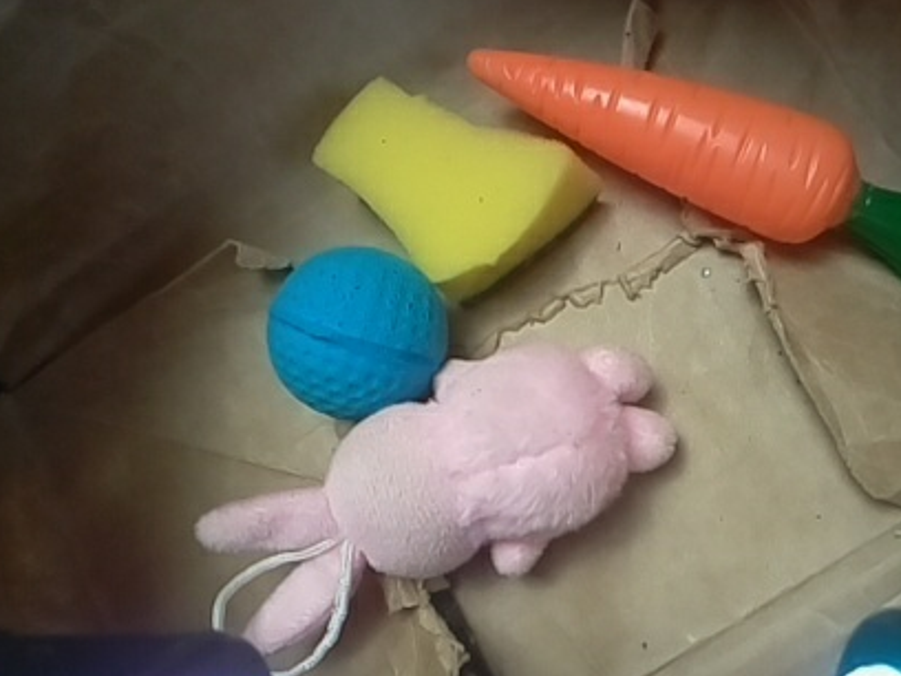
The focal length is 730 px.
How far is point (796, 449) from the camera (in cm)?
17.8
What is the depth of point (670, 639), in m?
0.18
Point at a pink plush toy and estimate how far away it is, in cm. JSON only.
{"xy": [484, 478], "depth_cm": 15.0}
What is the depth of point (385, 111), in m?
0.17
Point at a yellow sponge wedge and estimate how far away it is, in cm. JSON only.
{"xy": [456, 184], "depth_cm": 17.0}
